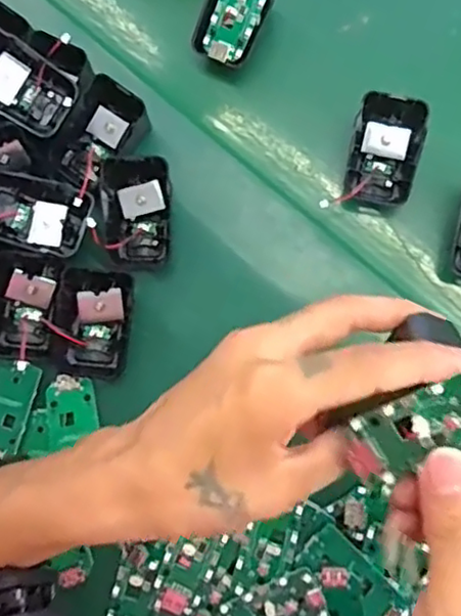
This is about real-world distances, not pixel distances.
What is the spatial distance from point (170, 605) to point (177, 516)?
16.6cm

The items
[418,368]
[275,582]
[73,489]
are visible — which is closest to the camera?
[418,368]

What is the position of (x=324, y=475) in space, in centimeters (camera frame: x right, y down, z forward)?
(4.0, 6.9, 28.1)

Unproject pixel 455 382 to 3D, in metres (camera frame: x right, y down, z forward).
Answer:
(0.084, 0.026, 0.241)

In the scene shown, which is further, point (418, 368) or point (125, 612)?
point (125, 612)

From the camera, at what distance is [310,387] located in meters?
0.241

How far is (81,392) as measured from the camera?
41.5cm

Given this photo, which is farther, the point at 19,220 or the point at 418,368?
the point at 19,220

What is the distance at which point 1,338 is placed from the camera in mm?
415

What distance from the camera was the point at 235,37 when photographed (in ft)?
1.382

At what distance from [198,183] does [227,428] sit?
0.683 feet

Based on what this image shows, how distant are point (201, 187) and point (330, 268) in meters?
0.099

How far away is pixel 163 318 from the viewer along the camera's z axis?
412mm

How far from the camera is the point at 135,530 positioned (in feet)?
0.882

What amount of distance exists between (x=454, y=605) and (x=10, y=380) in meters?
0.289

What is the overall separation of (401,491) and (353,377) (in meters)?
0.059

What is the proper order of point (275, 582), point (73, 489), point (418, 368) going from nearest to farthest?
point (418, 368)
point (73, 489)
point (275, 582)

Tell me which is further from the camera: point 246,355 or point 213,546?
point 213,546

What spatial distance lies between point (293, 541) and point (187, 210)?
208 mm

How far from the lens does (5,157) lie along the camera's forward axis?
0.404 metres

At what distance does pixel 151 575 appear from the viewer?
1.329 ft

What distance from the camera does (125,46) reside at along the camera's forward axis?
45.6 centimetres

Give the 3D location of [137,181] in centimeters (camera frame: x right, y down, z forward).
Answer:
(-5.9, -8.1, 40.1)
